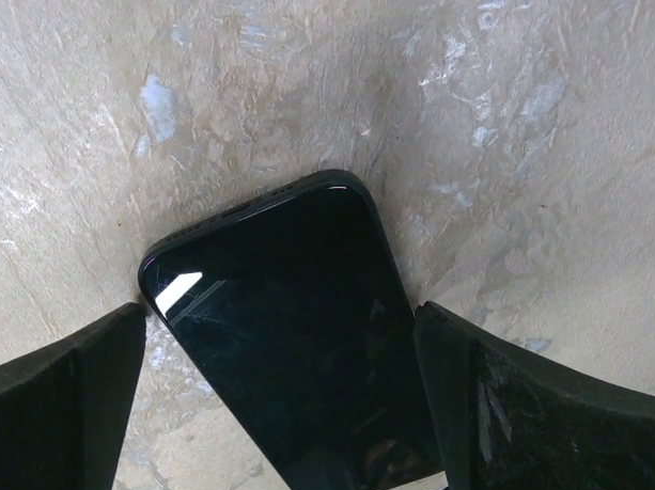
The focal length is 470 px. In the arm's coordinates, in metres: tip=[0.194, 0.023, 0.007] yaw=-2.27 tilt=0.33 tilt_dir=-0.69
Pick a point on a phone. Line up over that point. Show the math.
Phone: at (270, 283)
Where the gripper would land: (279, 311)
Offset right in the picture ≈ -0.002 m
Offset up in the picture ≈ 0.014 m
Picture right, in the arm's axes = (cos(yaw), sin(yaw)) = (cos(-2.27), sin(-2.27)) = (-0.644, -0.765)
Picture up, in the arm's axes = (-sin(yaw), cos(yaw)) = (0.765, -0.644)
Move = offset right × picture right + offset up × picture up = -0.002 × (-0.644, -0.765) + 0.014 × (0.765, -0.644) = (0.012, -0.007) m
Goal = tip + move = (0.194, 0.023) + (0.012, -0.007) = (0.206, 0.016) m
Length of the move = √(0.012² + (-0.007)²) = 0.014 m
Lined up to begin with (within 0.02 m)? 0.014 < 0.02, so yes
